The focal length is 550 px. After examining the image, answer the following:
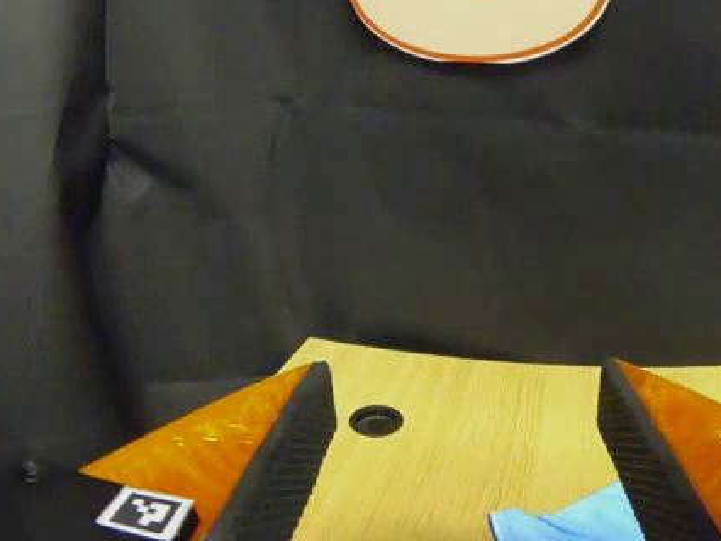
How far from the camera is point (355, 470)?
49.2 cm

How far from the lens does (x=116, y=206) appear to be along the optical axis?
611mm

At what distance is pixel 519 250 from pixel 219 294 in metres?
0.384

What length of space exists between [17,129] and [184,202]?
230mm

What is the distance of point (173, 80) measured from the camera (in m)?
0.570

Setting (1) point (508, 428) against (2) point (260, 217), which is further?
(2) point (260, 217)

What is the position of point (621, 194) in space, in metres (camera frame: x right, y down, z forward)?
(0.255, -0.079, 0.482)

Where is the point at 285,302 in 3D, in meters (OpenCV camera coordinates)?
(-0.101, 0.052, 0.732)

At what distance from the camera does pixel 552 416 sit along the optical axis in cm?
52.8

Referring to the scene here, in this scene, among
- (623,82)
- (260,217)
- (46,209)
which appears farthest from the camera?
(260,217)

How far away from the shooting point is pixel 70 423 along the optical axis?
1.970 feet

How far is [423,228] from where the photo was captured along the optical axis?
1.968 feet

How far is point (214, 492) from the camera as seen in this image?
102mm

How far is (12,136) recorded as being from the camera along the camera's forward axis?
48.2 cm

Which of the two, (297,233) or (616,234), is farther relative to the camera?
(297,233)

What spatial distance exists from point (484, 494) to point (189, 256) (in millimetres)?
456

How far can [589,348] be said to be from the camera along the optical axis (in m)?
0.590

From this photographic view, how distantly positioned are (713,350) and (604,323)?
140 mm

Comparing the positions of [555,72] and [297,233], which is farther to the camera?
[297,233]

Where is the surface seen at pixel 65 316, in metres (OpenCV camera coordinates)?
(-0.347, 0.079, 0.573)

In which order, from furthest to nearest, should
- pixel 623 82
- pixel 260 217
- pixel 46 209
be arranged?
1. pixel 260 217
2. pixel 46 209
3. pixel 623 82

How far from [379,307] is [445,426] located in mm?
200

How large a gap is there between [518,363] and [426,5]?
475 mm
